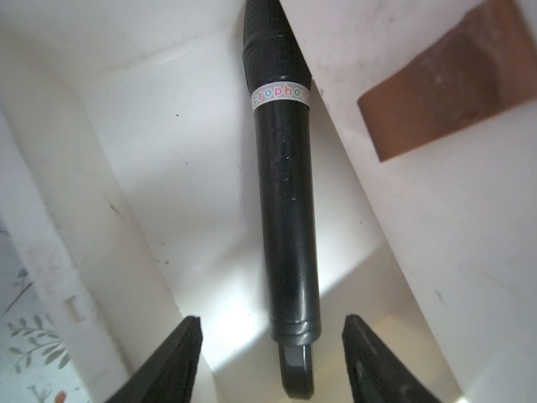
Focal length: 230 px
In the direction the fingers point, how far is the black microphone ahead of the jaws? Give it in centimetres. Roughly 8.2 centimeters ahead of the tips.
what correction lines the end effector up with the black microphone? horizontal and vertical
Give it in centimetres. Shift it 0.1 centimeters left and 9.1 centimeters up.
